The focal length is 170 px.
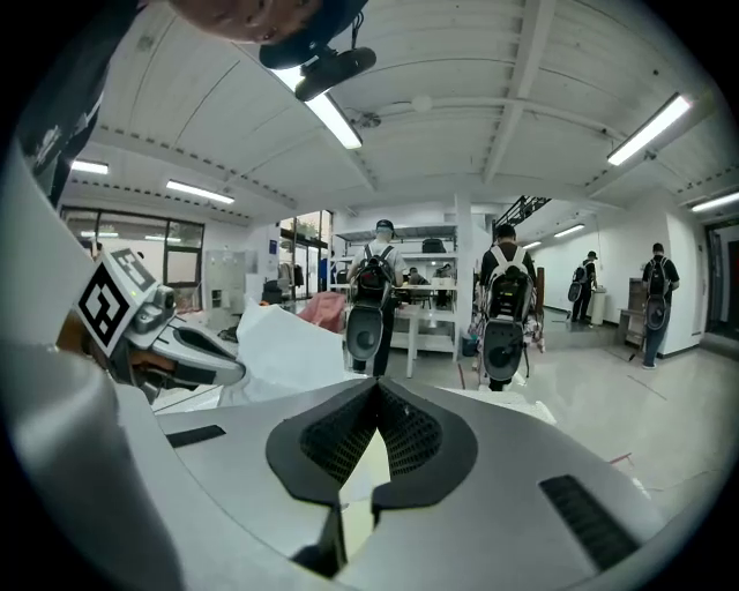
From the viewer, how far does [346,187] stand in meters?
2.953

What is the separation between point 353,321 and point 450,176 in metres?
2.731

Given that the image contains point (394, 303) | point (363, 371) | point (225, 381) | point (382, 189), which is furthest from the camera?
point (382, 189)

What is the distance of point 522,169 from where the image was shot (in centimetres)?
181.6

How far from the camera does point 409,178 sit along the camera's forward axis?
2619 millimetres

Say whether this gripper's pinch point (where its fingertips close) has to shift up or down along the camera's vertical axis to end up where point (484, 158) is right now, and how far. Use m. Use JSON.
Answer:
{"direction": "up", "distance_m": 1.969}

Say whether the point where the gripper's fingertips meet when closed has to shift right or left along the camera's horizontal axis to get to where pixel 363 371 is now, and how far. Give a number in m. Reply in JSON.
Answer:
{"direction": "left", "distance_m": 0.162}

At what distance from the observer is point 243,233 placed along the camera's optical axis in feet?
12.640

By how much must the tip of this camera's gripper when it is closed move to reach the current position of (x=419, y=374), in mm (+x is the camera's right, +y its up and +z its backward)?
(483, -873, -1784)

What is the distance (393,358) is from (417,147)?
2867mm

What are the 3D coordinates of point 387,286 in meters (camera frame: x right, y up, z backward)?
(0.071, 0.064, -1.388)

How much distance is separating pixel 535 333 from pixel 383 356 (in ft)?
5.111

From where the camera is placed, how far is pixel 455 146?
5.662 ft

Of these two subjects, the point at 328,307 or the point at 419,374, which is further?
the point at 328,307

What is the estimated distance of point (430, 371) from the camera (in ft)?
6.419

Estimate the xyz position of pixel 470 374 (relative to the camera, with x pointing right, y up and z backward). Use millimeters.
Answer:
(1078, -938, -1807)

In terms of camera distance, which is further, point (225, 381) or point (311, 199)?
point (311, 199)

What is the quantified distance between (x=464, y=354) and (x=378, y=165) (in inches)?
121.84

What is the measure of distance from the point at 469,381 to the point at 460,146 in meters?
2.867

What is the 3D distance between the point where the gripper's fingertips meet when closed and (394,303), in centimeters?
142.5

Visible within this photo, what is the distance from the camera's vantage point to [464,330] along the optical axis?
2385 mm

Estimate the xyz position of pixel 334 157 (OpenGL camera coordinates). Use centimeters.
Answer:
(-63.0, 195.3, -206.2)

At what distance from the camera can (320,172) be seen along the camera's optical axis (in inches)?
94.76

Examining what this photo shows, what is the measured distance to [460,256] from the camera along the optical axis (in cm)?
232.6

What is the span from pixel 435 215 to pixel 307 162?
421.9cm

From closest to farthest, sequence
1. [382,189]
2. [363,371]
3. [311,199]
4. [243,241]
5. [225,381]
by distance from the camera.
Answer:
[225,381] < [363,371] < [382,189] < [311,199] < [243,241]

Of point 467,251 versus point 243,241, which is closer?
point 467,251
